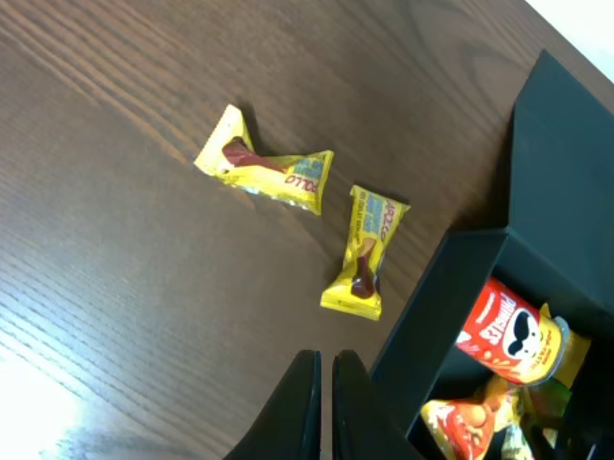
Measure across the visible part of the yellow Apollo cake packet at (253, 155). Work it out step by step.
Physical size ≈ 9.6 cm
Edge pixels: (211, 136), (323, 188)
Size in the image = sqrt((323 - 211)^2 + (188 - 136)^2) = 123 px
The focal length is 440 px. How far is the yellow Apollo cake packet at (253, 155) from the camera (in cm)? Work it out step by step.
Depth = focal length * physical size / size in the image = 440 * 9.6 / 123 = 34.3 cm
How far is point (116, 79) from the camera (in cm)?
33.4
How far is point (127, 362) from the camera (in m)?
0.322
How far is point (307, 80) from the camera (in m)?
0.383
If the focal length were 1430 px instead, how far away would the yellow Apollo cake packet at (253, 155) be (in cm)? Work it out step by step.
Depth = focal length * physical size / size in the image = 1430 * 9.6 / 123 = 111.6 cm
